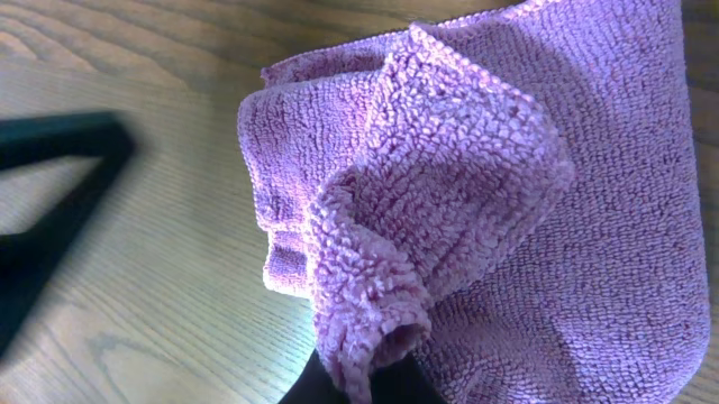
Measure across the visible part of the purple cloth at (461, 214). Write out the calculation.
Real size ≈ 15.7 cm
Edge pixels: (268, 234), (696, 191)
Apparent size = √((696 − 268)² + (234 − 191)²) = 430 px
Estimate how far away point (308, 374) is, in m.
0.061
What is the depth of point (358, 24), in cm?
15.5
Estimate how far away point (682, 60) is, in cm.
11.3
